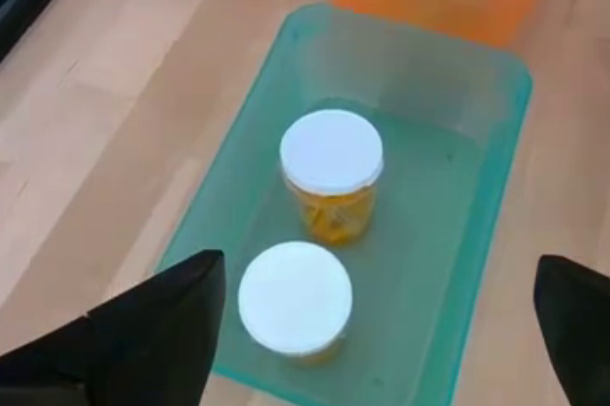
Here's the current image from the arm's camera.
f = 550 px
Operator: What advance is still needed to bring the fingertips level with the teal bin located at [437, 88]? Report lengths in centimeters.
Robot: ~20.7 centimeters.
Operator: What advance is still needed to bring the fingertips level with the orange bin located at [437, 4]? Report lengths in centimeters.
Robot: ~22.4 centimeters.
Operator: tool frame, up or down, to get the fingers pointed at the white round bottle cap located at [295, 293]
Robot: Down.
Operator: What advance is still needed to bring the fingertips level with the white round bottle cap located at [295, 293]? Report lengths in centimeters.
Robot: ~9.3 centimeters.
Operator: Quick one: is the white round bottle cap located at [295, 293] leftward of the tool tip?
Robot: Yes.
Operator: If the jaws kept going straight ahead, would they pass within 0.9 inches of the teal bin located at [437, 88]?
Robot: No.
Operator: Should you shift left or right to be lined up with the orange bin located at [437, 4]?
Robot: Right.
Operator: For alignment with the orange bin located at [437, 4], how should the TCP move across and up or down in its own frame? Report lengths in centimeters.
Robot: Right by 4.8 centimeters, up by 4.8 centimeters.
